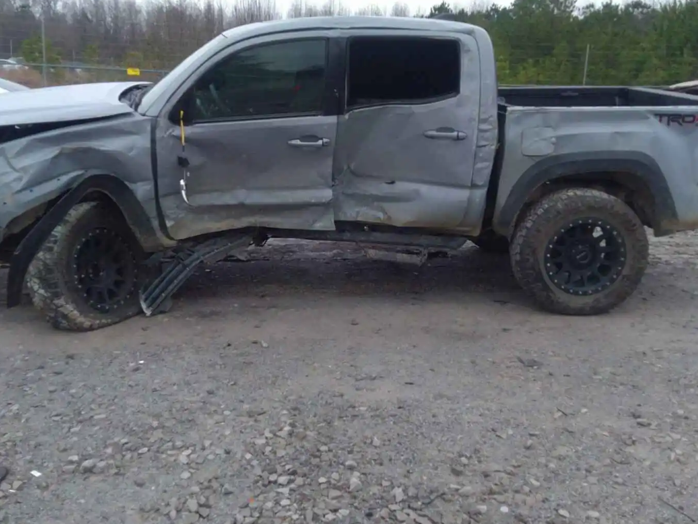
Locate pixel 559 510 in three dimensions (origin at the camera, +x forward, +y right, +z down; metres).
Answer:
(3.35, 0.90, 1.07)

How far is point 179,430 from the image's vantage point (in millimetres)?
3933

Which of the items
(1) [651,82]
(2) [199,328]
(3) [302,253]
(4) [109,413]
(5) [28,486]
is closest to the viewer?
(5) [28,486]

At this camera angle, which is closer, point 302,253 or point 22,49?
point 302,253

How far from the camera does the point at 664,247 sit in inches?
308

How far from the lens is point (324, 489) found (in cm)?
345

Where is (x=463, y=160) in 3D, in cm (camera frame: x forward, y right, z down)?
(540, 81, -72)

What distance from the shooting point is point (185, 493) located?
342 centimetres

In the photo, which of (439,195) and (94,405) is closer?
(94,405)

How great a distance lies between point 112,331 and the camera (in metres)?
5.18

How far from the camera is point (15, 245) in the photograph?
5218 mm

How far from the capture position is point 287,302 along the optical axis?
5.86 m

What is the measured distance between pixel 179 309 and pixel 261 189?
111 cm

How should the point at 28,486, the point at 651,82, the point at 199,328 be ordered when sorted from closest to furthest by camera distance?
1. the point at 28,486
2. the point at 199,328
3. the point at 651,82

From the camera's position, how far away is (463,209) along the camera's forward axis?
5.53 m

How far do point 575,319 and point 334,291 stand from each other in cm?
185

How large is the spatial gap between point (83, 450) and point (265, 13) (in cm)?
2689

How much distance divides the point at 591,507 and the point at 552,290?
8.01ft

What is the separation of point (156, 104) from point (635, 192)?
3.56 m

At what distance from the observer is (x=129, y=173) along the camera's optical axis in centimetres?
507

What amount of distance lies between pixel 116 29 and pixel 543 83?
12142 mm

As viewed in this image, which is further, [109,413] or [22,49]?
[22,49]

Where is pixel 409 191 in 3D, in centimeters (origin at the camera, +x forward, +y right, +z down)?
(545, 43, -50)
